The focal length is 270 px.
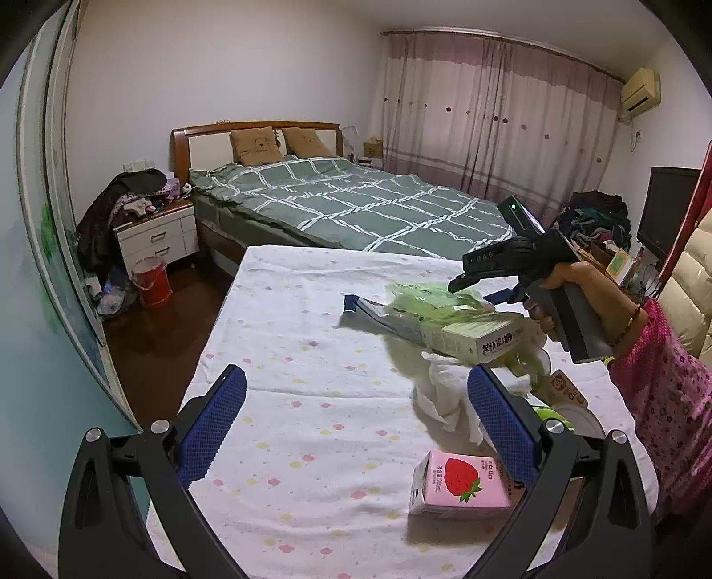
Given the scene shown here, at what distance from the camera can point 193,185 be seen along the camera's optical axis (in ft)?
5.316

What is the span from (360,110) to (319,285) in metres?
3.383

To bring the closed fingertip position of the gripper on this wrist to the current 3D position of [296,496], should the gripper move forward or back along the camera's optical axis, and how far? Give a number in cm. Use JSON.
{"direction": "forward", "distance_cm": 4.6}

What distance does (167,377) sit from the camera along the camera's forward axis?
1.019 m

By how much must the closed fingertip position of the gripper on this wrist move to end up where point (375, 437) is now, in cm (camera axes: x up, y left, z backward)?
(-10.0, -2.1, -10.2)

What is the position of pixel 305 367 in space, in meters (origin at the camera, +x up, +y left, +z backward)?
(-0.082, 0.054, -0.298)

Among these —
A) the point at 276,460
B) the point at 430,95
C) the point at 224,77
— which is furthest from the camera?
the point at 430,95

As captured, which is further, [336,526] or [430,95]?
[430,95]

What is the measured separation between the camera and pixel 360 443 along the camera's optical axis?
22.6 centimetres

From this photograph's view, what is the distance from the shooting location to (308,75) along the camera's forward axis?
210.6 cm

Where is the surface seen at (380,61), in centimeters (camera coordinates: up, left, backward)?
(306.8, -35.6, -263.5)

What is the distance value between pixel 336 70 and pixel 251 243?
2.459 meters

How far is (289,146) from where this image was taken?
2.258 metres

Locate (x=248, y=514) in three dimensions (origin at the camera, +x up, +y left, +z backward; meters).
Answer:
(-0.176, 0.084, -0.154)

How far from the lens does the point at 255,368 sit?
0.938ft

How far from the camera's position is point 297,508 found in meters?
0.167

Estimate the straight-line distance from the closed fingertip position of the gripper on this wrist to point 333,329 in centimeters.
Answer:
22.6

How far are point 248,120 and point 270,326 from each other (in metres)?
2.370

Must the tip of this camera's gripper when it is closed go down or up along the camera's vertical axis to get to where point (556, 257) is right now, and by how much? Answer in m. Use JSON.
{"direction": "up", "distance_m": 0.073}

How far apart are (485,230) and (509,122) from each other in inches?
76.48

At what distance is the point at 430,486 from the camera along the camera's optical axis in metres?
0.159

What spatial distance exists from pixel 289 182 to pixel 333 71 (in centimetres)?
175.2

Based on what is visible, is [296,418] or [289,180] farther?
[289,180]

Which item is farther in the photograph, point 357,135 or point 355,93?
point 357,135

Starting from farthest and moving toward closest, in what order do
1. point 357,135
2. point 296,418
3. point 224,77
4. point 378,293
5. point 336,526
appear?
point 357,135
point 224,77
point 378,293
point 296,418
point 336,526

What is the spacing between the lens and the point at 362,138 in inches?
125.17

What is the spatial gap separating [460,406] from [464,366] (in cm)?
5.0
